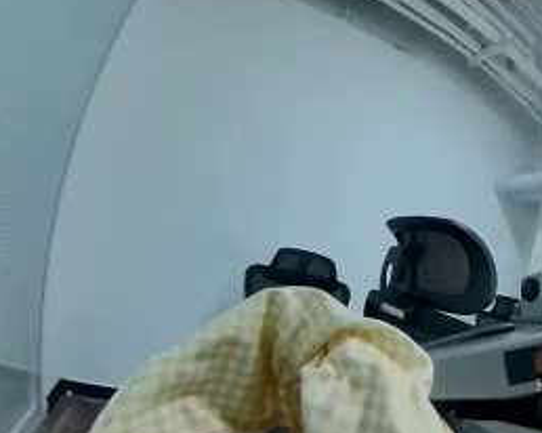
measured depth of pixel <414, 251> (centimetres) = 58
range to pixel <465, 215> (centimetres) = 214
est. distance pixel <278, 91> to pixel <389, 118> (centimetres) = 77
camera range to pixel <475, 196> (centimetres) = 218
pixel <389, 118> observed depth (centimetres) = 205
